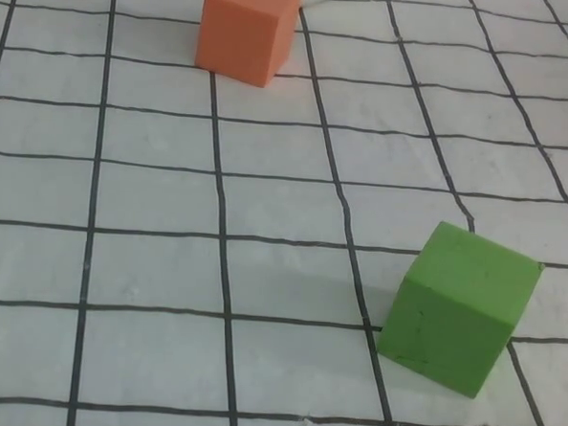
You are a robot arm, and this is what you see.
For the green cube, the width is 4 cm.
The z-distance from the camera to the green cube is 26 cm.
